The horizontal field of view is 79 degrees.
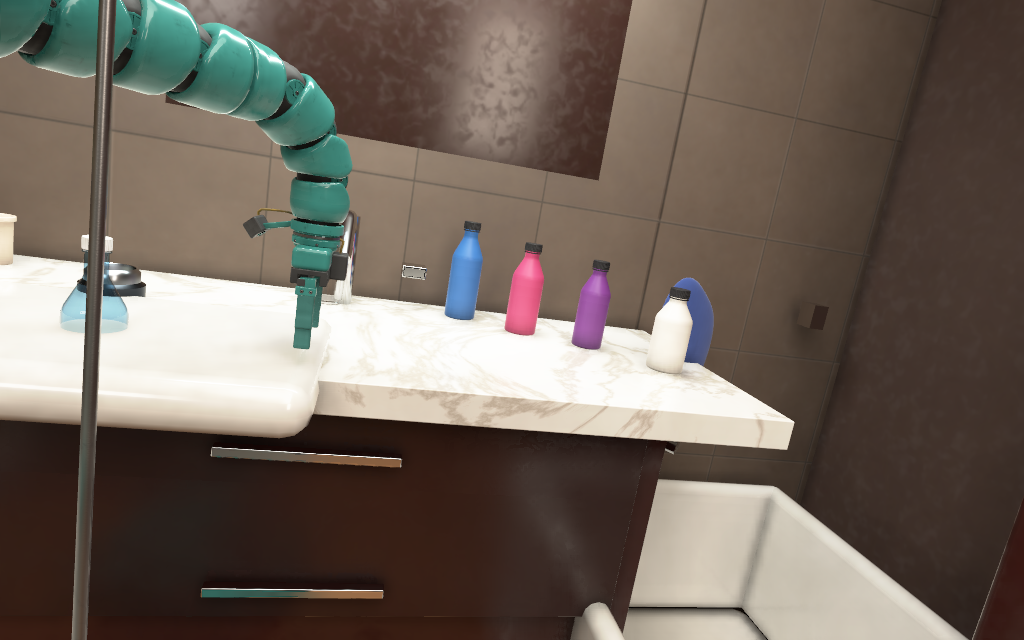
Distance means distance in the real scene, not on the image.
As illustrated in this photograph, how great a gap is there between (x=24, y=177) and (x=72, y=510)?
74.6 cm

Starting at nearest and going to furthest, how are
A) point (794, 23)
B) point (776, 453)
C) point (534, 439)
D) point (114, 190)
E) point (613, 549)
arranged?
point (534, 439) → point (613, 549) → point (114, 190) → point (794, 23) → point (776, 453)

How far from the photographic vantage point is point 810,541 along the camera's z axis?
4.936 feet

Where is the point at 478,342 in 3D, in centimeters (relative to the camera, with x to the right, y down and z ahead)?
(-6.3, 4.3, 116.8)

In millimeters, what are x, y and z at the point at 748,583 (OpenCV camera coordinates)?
(654, 729, 1710)

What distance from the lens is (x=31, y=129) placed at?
120.3cm

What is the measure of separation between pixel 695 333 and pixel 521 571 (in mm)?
594

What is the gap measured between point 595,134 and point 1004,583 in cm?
110.4

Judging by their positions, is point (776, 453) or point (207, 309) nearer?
point (207, 309)

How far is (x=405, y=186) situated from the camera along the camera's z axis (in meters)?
1.37

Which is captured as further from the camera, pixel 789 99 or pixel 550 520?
pixel 789 99

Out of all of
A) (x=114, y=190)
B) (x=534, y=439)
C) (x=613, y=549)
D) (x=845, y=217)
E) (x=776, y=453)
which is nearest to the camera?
(x=534, y=439)

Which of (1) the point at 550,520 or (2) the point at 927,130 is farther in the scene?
(2) the point at 927,130

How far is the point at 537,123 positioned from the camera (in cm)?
139.7

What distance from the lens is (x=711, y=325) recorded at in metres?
1.30

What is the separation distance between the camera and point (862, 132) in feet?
5.15

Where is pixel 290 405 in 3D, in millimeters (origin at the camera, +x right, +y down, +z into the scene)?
(-259, 100, 722)

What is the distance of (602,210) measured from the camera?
58.11 inches

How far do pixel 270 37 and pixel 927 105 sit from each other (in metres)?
1.55

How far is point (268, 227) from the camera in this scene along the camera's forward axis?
84.5cm

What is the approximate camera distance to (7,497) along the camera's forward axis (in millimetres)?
829

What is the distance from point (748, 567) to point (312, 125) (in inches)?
62.81

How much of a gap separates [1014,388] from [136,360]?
1558 millimetres
